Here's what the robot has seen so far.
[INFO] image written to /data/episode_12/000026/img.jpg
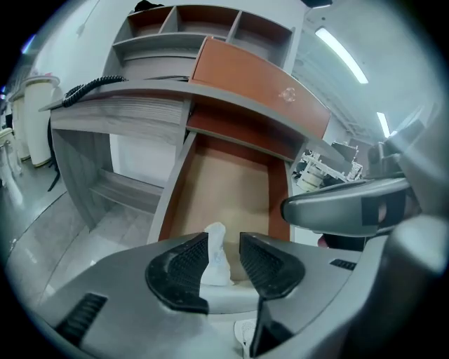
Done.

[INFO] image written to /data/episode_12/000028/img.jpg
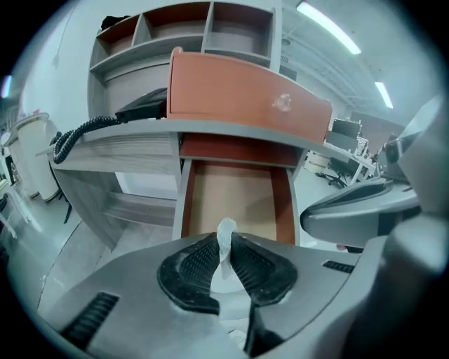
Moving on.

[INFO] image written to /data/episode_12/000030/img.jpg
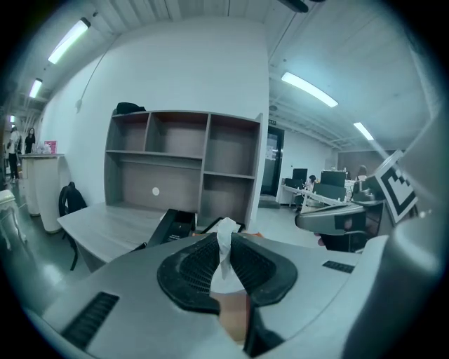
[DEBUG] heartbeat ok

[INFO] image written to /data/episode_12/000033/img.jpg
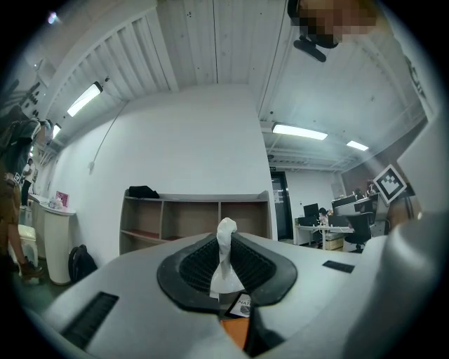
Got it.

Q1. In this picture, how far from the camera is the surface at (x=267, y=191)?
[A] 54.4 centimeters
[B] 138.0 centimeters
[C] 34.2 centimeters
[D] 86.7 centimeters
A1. A

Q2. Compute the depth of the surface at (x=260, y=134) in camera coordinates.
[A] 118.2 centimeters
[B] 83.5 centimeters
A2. B

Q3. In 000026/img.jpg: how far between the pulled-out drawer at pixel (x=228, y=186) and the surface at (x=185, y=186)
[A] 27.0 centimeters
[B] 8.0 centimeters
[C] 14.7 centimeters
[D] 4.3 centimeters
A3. B

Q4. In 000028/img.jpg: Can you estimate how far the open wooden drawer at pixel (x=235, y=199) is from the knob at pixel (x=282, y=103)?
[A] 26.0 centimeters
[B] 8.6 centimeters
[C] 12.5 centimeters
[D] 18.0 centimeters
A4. D

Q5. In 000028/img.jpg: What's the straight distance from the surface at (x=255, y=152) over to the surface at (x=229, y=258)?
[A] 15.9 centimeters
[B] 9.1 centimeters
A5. A

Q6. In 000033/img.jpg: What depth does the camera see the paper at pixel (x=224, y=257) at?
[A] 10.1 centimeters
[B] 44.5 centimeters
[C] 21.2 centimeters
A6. A

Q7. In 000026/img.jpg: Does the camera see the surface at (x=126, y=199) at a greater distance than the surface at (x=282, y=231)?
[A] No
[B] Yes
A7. B

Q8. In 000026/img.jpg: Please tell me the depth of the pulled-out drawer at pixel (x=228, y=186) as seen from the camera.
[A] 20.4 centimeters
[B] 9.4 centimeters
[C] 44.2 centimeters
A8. A

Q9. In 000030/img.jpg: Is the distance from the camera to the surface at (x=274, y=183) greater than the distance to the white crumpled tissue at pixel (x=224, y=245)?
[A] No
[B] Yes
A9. B

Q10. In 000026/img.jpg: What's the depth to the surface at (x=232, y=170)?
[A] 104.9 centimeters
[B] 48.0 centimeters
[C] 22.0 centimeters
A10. C

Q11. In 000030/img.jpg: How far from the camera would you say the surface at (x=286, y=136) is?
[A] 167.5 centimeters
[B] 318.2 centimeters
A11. B

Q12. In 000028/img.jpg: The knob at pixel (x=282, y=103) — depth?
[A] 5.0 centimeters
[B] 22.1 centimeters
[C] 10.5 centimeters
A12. C

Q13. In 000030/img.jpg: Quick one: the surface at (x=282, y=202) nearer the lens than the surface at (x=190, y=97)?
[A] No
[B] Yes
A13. A

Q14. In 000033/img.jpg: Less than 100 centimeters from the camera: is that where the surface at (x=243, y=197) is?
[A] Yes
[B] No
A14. A

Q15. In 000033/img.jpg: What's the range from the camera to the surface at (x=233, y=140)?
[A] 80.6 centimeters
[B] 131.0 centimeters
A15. A

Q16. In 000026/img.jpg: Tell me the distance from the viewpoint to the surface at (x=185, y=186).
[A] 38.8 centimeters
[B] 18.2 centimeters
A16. B

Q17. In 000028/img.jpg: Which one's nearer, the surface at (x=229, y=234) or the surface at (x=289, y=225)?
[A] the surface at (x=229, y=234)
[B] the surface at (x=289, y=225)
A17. A

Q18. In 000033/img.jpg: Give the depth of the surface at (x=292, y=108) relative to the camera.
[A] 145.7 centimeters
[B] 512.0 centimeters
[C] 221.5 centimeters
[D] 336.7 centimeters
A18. A

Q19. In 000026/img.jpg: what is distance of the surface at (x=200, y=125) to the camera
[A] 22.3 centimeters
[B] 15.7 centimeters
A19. B

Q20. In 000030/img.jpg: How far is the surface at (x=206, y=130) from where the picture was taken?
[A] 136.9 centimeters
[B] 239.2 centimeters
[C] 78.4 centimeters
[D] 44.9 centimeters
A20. D

